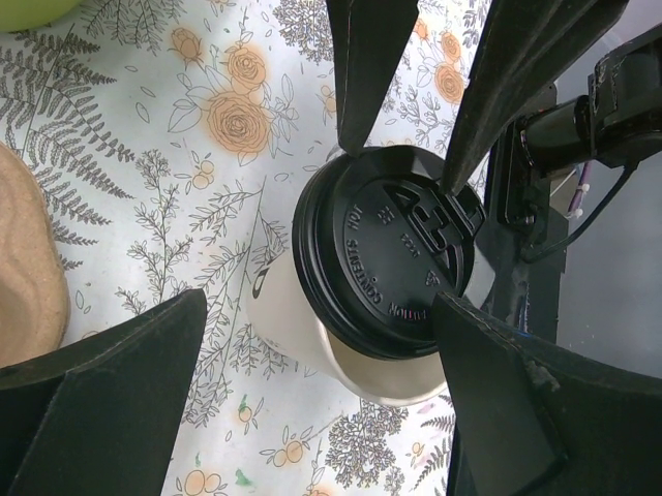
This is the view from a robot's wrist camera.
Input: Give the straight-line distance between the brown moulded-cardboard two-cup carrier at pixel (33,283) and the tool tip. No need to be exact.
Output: 10 cm
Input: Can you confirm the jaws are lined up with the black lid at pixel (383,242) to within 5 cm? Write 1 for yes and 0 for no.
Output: 1
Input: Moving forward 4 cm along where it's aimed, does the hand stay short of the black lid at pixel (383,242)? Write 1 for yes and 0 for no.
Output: 0
